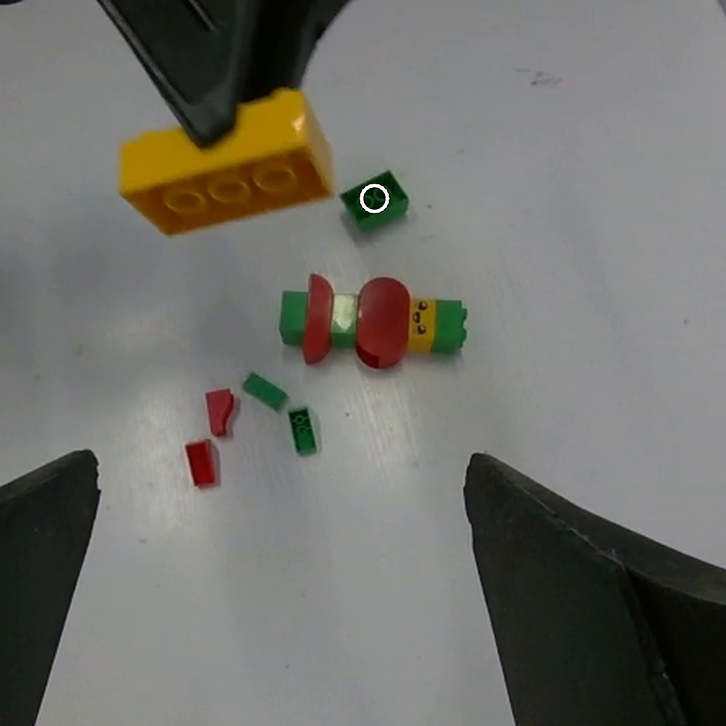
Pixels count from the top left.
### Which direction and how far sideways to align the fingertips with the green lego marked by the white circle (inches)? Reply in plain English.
The side offset from the fingertips to the green lego marked by the white circle works out to 2.4 in right.

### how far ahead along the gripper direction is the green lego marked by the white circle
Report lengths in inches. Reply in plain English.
Depth-wise, along the approach, the green lego marked by the white circle lies in front of the fingers by 14.5 in.

